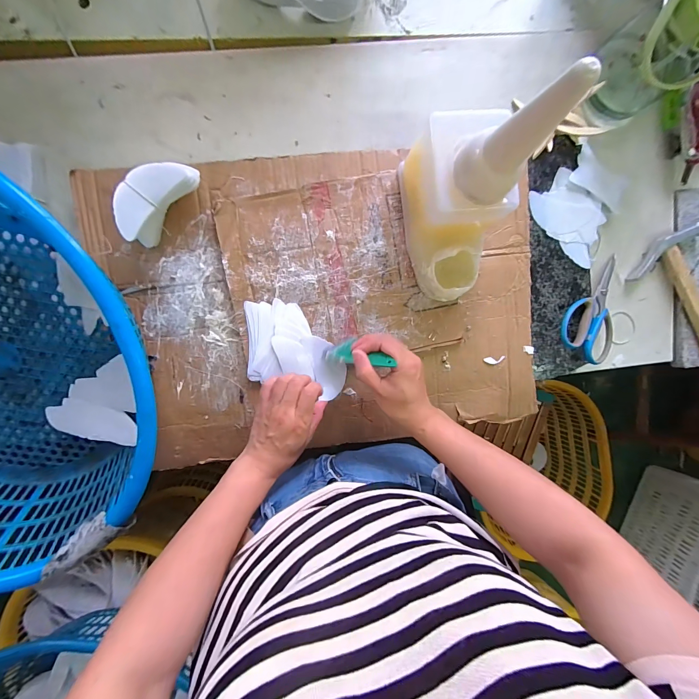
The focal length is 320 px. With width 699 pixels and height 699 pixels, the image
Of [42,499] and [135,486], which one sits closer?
[135,486]

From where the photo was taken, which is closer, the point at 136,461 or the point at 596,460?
the point at 136,461

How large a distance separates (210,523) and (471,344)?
1.394 feet

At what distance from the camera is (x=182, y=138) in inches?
18.38

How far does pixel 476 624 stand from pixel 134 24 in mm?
800

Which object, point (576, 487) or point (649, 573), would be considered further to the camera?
point (576, 487)

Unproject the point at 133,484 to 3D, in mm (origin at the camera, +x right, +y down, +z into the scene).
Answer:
(-244, 152, 358)

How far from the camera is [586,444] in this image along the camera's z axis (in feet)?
3.60

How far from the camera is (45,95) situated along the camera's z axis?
43.9 cm

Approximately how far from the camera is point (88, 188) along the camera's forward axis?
1.426ft

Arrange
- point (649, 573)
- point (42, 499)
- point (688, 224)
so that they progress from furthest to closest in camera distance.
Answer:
1. point (688, 224)
2. point (42, 499)
3. point (649, 573)

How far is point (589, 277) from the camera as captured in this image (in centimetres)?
51.8

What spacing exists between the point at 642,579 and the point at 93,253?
699mm

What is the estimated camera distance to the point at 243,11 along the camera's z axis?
1.547 feet

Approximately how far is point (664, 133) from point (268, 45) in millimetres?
655

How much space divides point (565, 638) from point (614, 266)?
1.842 feet

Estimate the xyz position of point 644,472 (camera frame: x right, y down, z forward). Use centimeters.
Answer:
(121.0, 50.4, 130.2)

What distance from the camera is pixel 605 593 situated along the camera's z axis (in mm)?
264

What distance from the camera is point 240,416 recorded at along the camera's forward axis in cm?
48.4

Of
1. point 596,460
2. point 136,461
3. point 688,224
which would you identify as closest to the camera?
point 136,461

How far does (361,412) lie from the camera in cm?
50.3

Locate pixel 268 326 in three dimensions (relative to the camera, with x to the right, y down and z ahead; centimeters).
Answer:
(-11.8, -3.3, 46.0)

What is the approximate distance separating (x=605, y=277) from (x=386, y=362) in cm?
43.3
